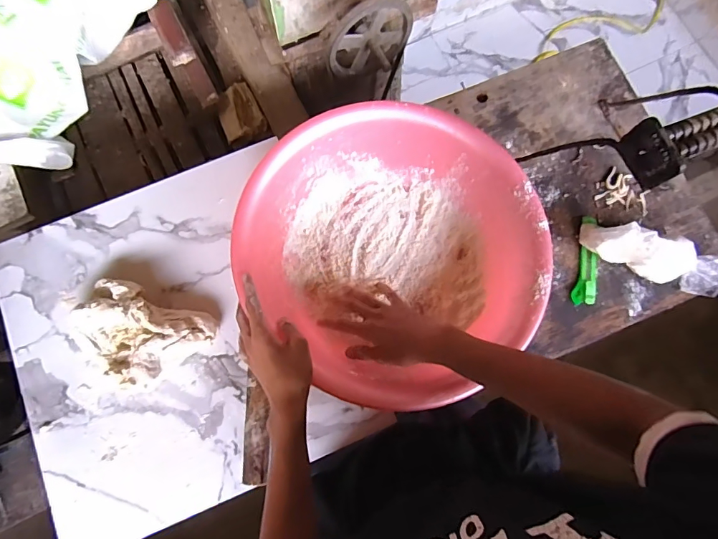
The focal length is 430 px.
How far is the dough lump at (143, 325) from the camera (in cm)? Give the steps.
Endpoints: (73, 328), (218, 328)
True span ≈ 20.7 cm
Span in pixels = 218 - 73 = 145 px
Distance = focal length · true span / span in pixels = 430 · 20.7 / 145 = 61.4 cm
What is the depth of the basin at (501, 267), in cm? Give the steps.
Endpoints: (230, 255), (553, 255)
True span ≈ 46.5 cm
Span in pixels = 553 - 230 = 323 px
Distance = focal length · true span / span in pixels = 430 · 46.5 / 323 = 61.9 cm
